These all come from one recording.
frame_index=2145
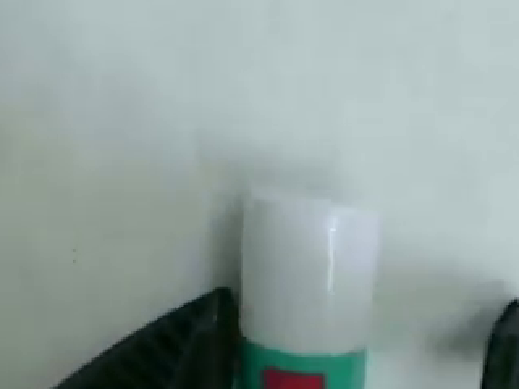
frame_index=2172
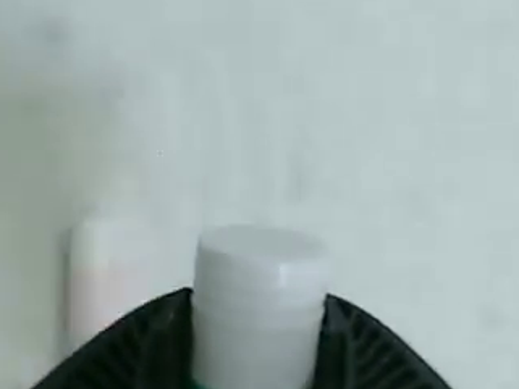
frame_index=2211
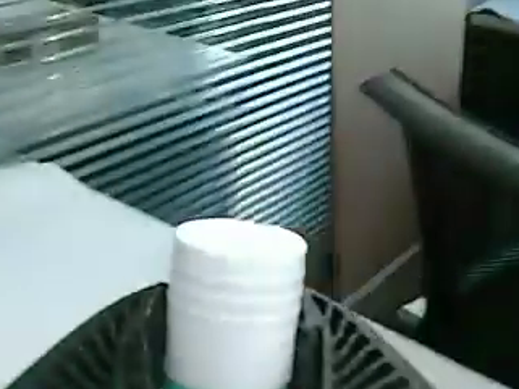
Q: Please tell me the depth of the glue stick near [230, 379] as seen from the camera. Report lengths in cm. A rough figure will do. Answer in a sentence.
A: I'd say 12 cm.
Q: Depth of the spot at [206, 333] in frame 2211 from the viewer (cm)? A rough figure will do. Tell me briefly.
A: Approximately 12 cm.
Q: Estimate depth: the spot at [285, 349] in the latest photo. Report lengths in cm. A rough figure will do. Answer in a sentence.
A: The spot at [285, 349] in the latest photo sits about 12 cm away.
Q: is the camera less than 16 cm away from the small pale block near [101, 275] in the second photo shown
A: nope
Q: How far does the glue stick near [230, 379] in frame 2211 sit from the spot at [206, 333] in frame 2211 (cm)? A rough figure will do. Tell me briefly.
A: ~1 cm
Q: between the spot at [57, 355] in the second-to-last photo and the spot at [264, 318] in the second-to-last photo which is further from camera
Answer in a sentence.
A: The spot at [57, 355] in the second-to-last photo is further.
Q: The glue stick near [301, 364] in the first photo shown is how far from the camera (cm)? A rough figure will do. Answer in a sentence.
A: It's 10 cm away.
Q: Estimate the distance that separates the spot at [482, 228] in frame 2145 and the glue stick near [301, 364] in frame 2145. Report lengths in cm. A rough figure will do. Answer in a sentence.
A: They're about 4 cm apart.
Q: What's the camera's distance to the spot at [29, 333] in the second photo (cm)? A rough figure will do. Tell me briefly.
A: Around 20 cm.
